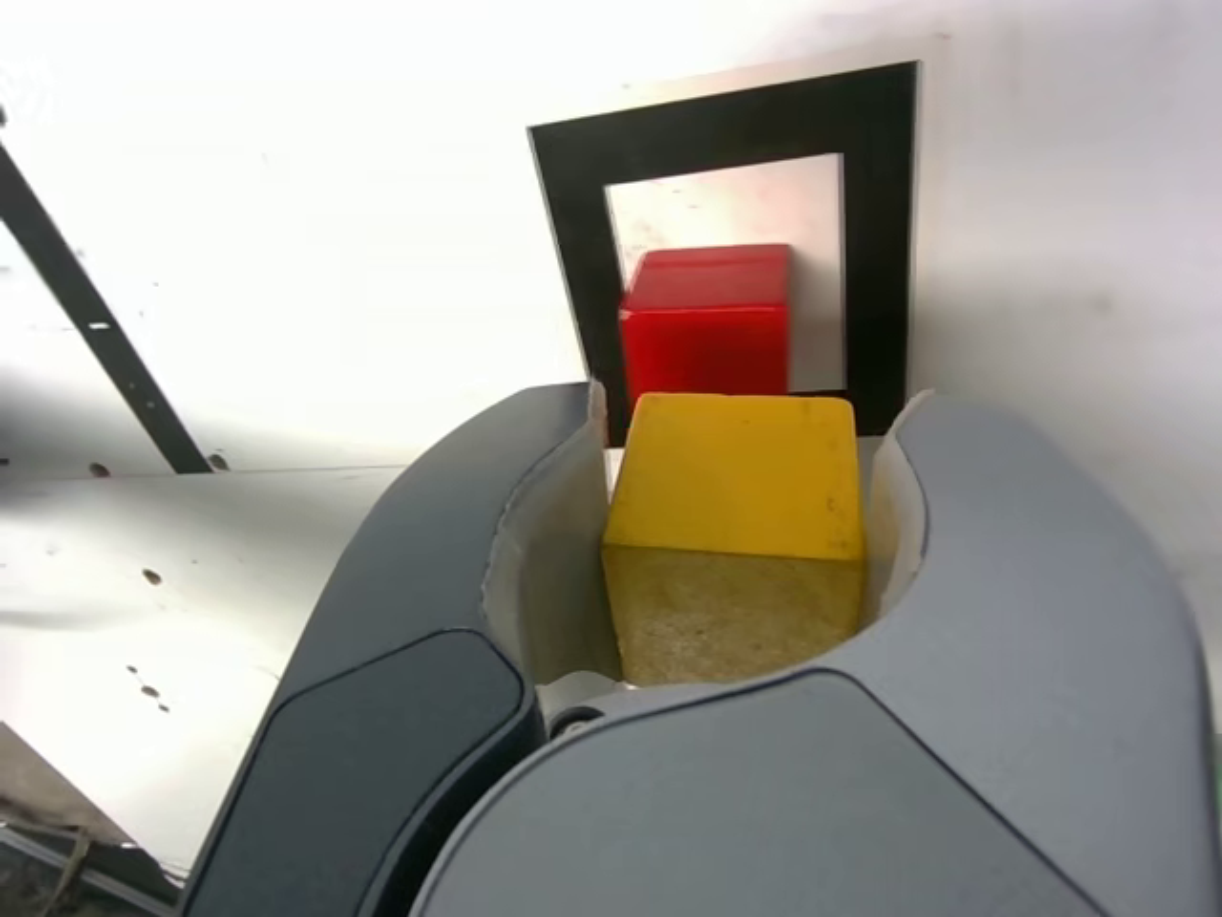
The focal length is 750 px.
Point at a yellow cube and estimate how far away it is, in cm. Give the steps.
Location: (732, 539)
Endpoints: (604, 542), (862, 526)
Size in pixels = sqrt((862 - 604)^2 + (542 - 526)^2) = 258 px
Real size ≈ 3.9 cm
Distance from the camera = focal length * real size / size in pixels = 750 * 3.9 / 258 = 11.3 cm
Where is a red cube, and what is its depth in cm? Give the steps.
Location: (707, 310)
Endpoints: (621, 329), (787, 320)
Size in pixels = sqrt((787 - 621)^2 + (329 - 320)^2) = 166 px
Real size ≈ 4.0 cm
Distance from the camera = focal length * real size / size in pixels = 750 * 4.0 / 166 = 18.1 cm
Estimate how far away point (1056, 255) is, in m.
0.19
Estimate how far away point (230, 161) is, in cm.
22.0
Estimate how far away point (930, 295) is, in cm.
20.4
